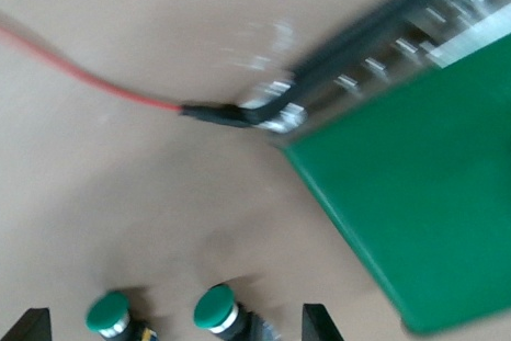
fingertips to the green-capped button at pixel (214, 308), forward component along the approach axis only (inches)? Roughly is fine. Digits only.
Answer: 6
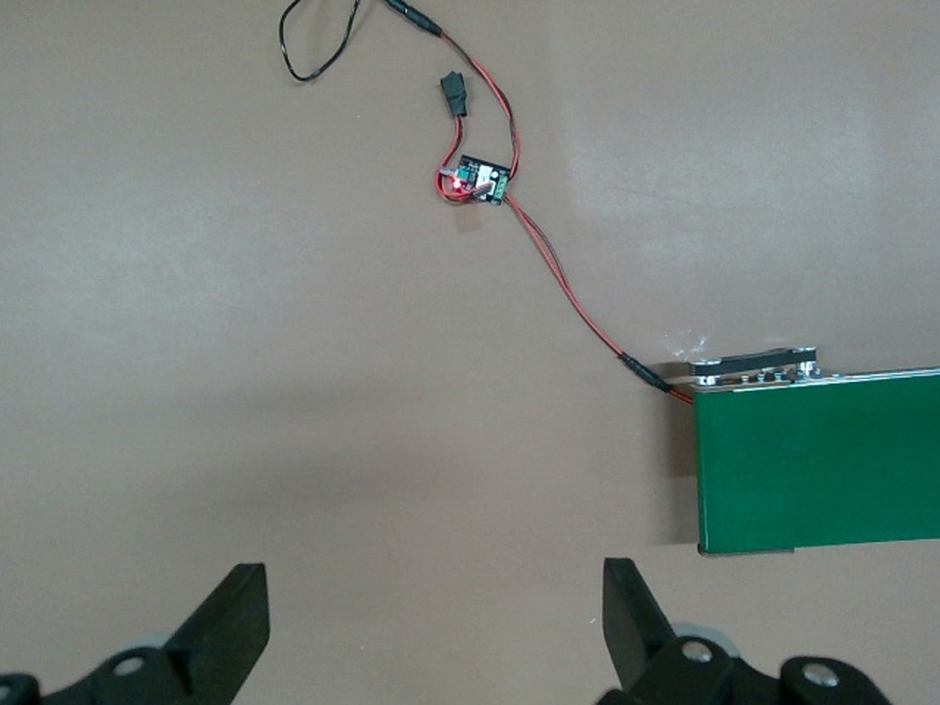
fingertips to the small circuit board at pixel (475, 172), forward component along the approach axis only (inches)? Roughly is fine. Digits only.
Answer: 16
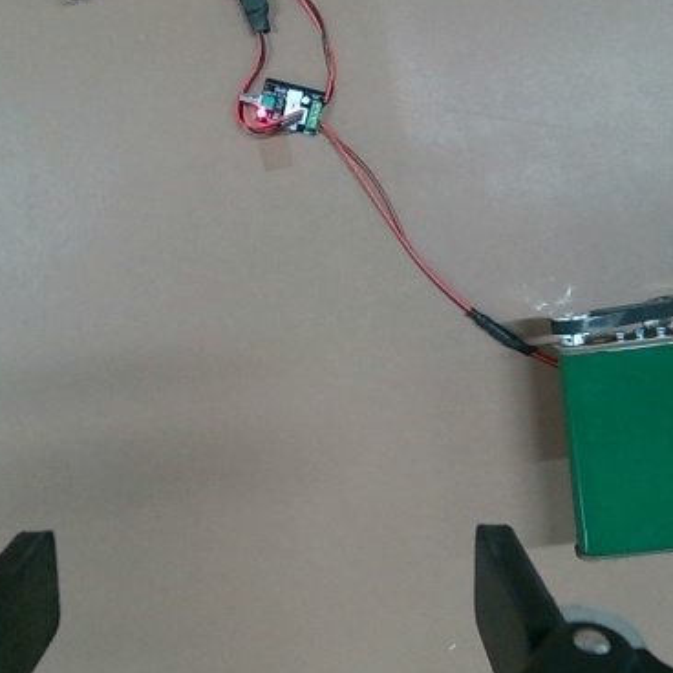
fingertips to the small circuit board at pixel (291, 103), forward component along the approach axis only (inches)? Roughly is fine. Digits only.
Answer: 16
